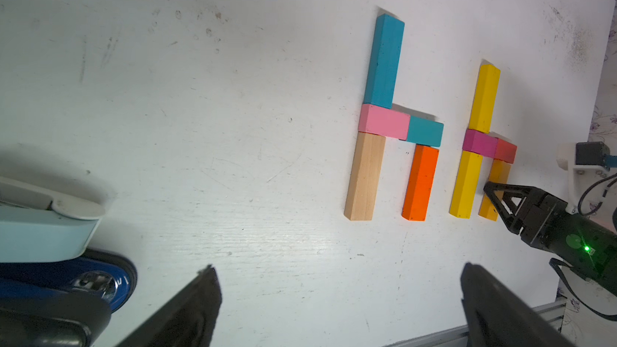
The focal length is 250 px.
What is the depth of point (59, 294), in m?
0.143
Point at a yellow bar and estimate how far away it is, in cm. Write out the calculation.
Location: (488, 79)
Endpoints: (478, 130), (491, 65)
Apparent size = sqrt((491 - 478)^2 + (130 - 65)^2) = 66 px
Real size ≈ 9.0 cm
Depth = focal length * real size / apparent size = 250 * 9.0 / 66 = 34.1 cm
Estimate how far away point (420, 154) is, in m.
0.312
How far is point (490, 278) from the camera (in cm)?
8.4
